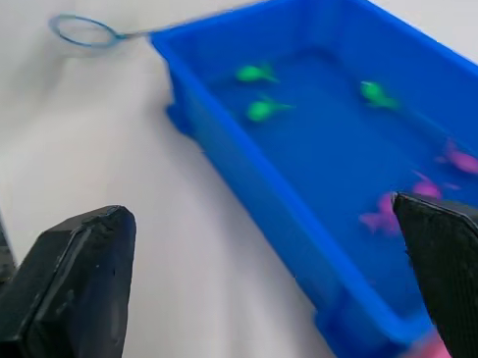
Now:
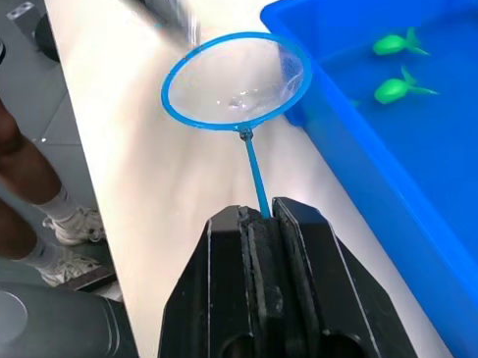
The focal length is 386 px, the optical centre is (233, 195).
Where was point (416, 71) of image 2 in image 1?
[275, 94]
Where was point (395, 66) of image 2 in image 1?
[261, 89]
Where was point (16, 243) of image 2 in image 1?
out of view
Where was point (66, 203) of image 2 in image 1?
out of view
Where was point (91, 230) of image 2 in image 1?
out of view
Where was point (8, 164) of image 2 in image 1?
out of view
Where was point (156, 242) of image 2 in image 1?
hidden
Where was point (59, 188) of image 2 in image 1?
out of view
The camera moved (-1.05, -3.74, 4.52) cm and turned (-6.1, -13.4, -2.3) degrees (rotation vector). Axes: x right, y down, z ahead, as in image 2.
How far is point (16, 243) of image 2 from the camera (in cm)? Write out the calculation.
Match in image 1: out of view, so can't triangulate
Estimated depth ≈ 86.9 cm
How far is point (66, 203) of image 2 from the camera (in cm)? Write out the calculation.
Match in image 1: out of view, so can't triangulate
Estimated depth ≈ 99.6 cm
